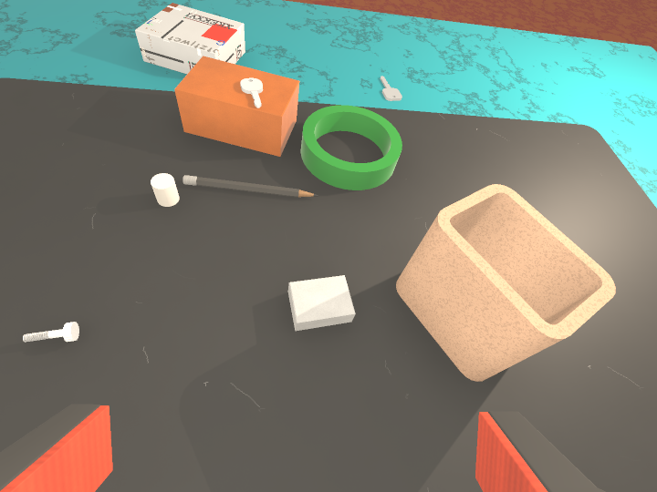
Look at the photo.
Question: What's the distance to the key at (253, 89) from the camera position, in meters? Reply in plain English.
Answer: The estimated depth of the key at (253, 89) from the camera is 0.325 m.

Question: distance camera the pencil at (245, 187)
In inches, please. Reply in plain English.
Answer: The pencil at (245, 187) sits 12.5 in from the camera.

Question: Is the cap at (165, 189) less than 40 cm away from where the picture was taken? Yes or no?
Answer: Yes

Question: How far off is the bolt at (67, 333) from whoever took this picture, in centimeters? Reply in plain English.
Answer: Looking through the camera, the bolt at (67, 333) is about 22.2 cm away.

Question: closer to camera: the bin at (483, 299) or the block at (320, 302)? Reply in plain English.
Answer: Of the bin at (483, 299) and the block at (320, 302), the one in front from the camera's view is the bin.

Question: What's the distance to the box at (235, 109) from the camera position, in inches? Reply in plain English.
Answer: From where the picture was taken, the box at (235, 109) is about 12.6 in away.

